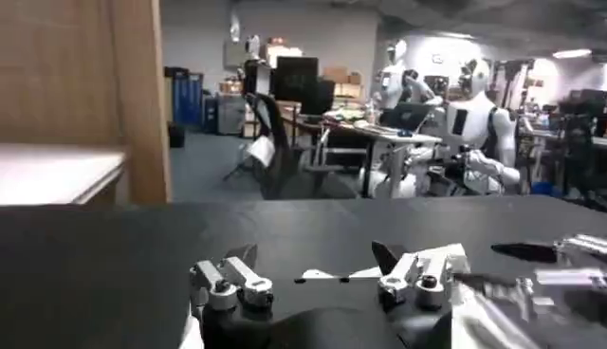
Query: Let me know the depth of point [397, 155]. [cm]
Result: 187.3
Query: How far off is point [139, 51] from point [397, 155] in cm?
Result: 143.2
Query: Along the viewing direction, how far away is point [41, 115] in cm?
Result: 115.0
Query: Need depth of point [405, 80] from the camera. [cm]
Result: 289.0
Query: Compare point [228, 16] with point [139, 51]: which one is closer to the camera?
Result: point [139, 51]
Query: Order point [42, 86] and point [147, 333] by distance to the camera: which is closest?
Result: point [147, 333]
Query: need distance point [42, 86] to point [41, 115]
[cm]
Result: 10.3
